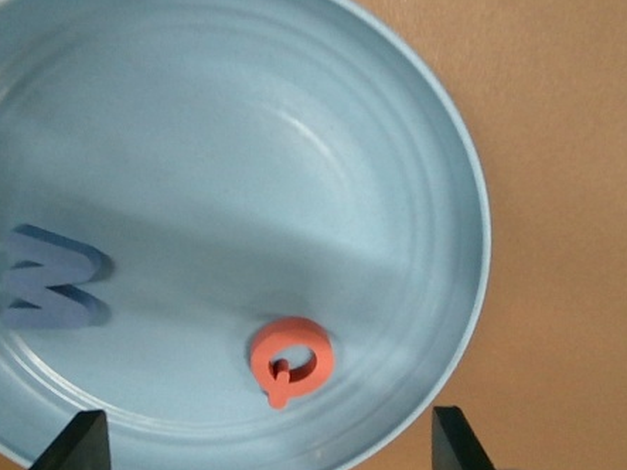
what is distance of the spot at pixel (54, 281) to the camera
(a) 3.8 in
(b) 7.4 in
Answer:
(b) 7.4 in
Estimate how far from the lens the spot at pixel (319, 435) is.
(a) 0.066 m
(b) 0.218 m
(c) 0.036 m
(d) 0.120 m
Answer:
(b) 0.218 m
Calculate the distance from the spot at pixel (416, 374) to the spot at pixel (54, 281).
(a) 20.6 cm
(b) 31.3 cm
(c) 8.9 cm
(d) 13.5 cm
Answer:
(d) 13.5 cm
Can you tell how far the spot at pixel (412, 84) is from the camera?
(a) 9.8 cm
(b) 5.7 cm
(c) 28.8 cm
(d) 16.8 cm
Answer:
(d) 16.8 cm
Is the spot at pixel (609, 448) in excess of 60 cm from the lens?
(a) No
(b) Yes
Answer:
(a) No
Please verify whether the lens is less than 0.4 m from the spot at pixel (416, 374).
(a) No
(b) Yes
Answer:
(b) Yes
